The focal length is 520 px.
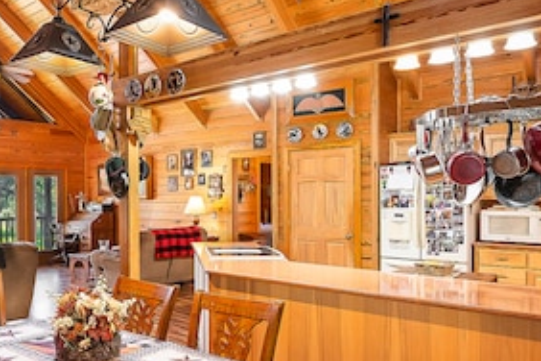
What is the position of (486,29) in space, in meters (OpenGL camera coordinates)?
(0.94, 0.67, -2.57)

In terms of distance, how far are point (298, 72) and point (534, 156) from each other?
1.33m

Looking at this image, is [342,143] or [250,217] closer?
[342,143]

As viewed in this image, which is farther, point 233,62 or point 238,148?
point 238,148

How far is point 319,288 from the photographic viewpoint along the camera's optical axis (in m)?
3.04

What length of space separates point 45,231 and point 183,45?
834 cm

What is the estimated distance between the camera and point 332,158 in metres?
6.90

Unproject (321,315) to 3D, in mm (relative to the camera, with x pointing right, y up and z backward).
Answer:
(266, -783, -3070)

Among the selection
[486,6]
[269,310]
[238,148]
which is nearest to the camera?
[269,310]

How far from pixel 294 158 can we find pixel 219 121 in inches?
65.1

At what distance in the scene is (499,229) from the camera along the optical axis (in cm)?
551

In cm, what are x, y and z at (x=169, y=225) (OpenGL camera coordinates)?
(-182, -80, -900)

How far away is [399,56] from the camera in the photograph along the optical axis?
2971 millimetres

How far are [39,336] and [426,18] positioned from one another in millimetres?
2354

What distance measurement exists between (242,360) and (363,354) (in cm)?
102

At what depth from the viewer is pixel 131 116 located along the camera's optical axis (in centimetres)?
377

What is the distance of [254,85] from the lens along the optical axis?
3479mm

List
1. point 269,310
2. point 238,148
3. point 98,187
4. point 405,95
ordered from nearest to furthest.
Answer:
point 269,310
point 405,95
point 238,148
point 98,187

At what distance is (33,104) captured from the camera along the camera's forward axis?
972 centimetres

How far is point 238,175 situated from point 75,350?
654 cm

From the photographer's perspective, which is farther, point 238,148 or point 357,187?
point 238,148

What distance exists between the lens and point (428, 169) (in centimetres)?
354

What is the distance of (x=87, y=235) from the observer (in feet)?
30.5
